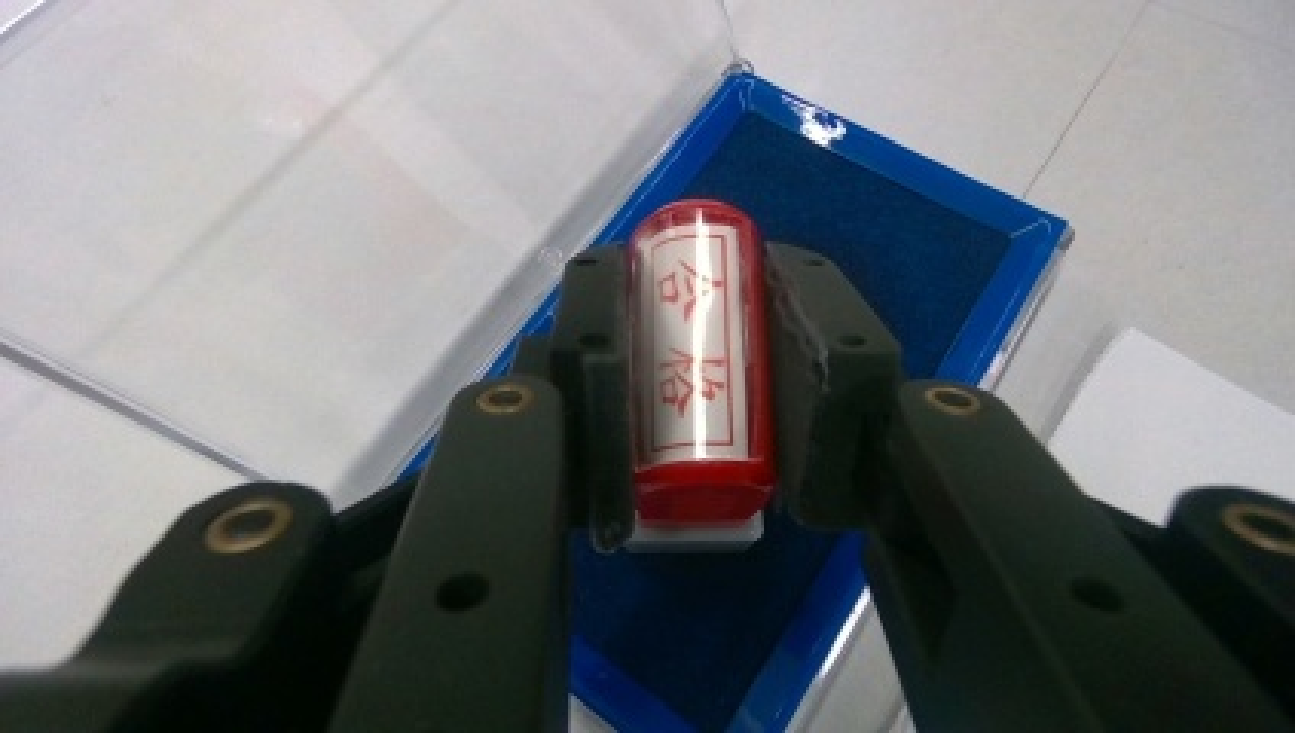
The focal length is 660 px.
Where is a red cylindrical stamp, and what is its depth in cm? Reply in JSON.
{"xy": [704, 416], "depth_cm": 9.8}
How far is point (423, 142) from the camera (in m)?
0.179
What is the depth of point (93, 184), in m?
0.183
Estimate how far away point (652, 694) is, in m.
0.112
